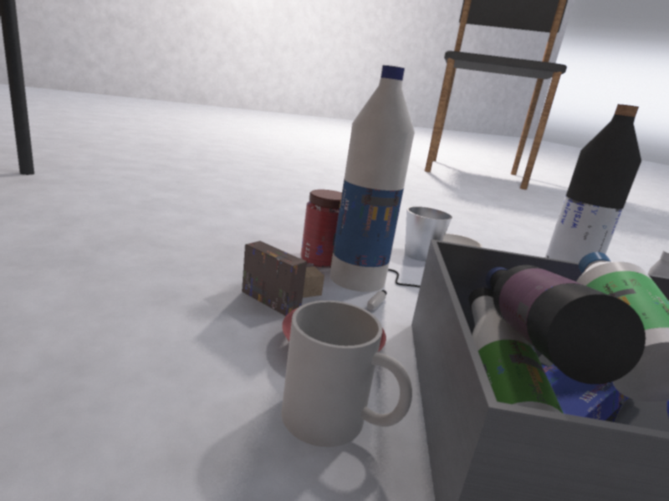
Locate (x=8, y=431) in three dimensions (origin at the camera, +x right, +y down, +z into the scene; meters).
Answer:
(-0.247, 0.138, 0.328)

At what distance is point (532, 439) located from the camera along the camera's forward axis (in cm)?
24.9

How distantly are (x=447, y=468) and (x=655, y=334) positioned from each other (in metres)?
0.190

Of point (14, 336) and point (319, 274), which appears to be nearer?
point (14, 336)

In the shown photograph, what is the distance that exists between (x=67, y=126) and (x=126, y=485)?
5.609 feet

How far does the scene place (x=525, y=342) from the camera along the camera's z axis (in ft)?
1.284

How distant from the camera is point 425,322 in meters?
0.474

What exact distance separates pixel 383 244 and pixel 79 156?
100.5 cm

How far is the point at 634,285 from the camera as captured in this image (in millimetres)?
378

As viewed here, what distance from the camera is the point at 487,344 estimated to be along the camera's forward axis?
394 millimetres

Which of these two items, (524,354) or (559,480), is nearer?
(559,480)

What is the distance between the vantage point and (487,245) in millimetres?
938

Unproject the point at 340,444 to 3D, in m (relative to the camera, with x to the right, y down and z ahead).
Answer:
(0.005, 0.162, 0.359)

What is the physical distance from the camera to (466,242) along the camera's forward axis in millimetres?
885

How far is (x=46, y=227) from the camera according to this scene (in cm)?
70.3

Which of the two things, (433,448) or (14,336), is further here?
(14,336)

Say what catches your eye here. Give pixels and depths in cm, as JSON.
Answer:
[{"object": "box", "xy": [273, 276], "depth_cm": 54.0}, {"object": "bottle", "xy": [569, 322], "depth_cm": 27.9}, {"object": "jar", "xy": [320, 227], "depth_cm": 67.4}, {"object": "cup", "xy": [424, 230], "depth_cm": 76.5}]

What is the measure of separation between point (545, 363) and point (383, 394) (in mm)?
183
